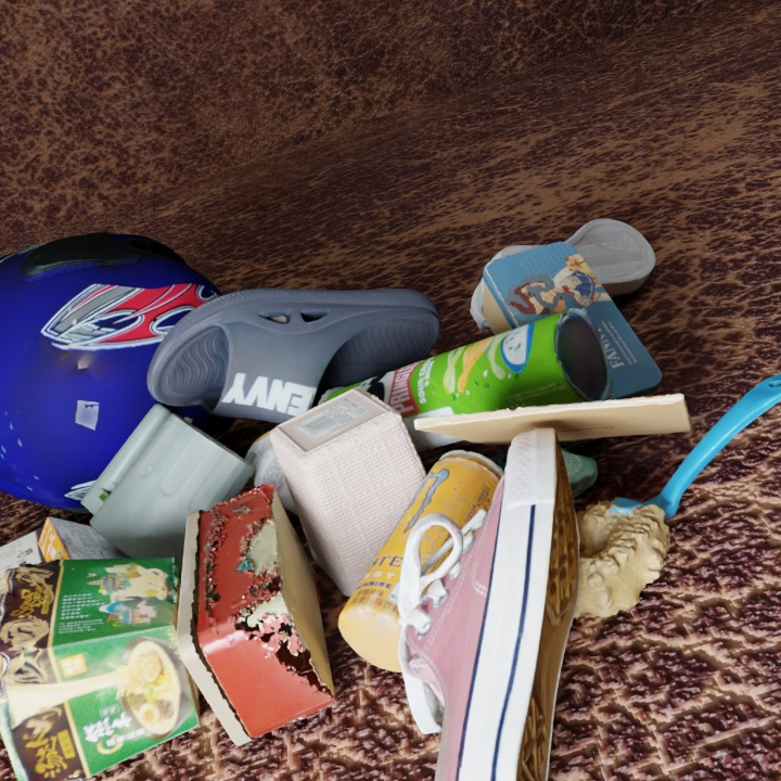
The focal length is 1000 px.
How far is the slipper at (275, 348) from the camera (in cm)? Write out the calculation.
Edge pixels: (155, 354), (429, 354)
True size parallel to the image plane ≈ 23.0 cm
Size in the image = 429 - 155 = 274 px
Distance from the camera = focal length * true size / size in the image = 1000 * 23.0 / 274 = 83.9 cm
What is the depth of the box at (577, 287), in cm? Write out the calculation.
Edge pixels: (481, 276), (661, 374)
True size parallel to the image plane ≈ 16.4 cm
Size in the image = sqrt((661 - 481)^2 + (374 - 276)^2) = 205 px
Distance from the camera = focal length * true size / size in the image = 1000 * 16.4 / 205 = 80.0 cm
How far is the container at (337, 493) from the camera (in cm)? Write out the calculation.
Edge pixels: (275, 426), (356, 588)
True size parallel to the image plane ≈ 12.9 cm
Size in the image = sqrt((356 - 275)^2 + (588 - 426)^2) = 181 px
Distance from the camera = focal length * true size / size in the image = 1000 * 12.9 / 181 = 71.3 cm
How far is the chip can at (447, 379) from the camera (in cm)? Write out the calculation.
Edge pixels: (321, 401), (590, 322)
True size parallel to the image plane ≈ 21.1 cm
Size in the image = sqrt((590 - 321)^2 + (401 - 322)^2) = 280 px
Distance from the camera = focal length * true size / size in the image = 1000 * 21.1 / 280 = 75.4 cm
